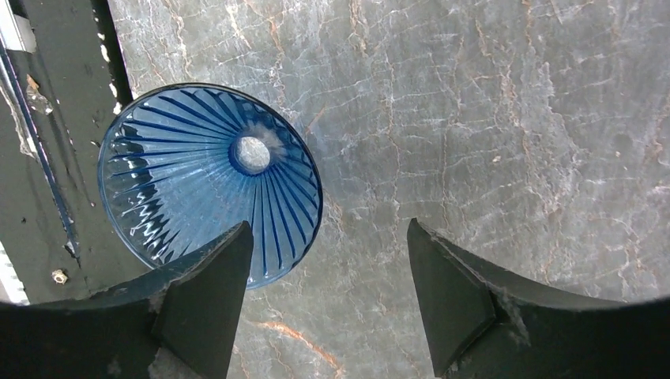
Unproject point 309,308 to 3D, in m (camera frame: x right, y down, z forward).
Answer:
(-0.018, 0.090, 0.262)

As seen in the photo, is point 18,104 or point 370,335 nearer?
point 18,104

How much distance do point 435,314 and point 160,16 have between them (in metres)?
0.207

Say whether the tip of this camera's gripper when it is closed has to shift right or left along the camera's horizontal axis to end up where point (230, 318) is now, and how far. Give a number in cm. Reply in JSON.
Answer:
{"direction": "left", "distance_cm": 3.4}

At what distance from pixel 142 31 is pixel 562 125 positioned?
0.836 feet

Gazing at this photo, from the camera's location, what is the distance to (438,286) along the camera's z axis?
0.109m

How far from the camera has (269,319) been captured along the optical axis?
267mm

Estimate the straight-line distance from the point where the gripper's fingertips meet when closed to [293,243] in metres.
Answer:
0.024

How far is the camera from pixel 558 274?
0.244m

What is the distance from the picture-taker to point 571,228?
231mm

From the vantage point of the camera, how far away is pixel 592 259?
0.785 ft

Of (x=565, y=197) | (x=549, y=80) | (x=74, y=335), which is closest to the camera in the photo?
(x=74, y=335)

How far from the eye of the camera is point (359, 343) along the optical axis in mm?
273

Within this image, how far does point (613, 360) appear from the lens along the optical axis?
4.5 cm

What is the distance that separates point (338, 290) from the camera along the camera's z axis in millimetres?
255

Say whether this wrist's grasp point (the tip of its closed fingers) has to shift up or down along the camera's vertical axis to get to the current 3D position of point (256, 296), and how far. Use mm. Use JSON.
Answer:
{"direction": "down", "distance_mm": 64}

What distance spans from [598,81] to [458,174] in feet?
0.307

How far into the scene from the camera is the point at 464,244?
0.780 feet

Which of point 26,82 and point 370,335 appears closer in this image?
point 26,82

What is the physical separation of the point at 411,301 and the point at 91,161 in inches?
9.58

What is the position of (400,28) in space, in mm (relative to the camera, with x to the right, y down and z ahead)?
(38, -91, 190)

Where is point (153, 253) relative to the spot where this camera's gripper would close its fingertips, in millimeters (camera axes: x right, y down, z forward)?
(-85, 14, 15)

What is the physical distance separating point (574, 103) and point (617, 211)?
0.274 feet

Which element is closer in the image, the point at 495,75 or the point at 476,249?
the point at 495,75

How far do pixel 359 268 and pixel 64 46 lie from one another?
0.759ft

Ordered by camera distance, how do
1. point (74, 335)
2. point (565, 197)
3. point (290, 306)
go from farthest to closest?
point (290, 306), point (565, 197), point (74, 335)

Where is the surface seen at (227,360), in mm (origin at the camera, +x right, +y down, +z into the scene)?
(-36, 58, 116)
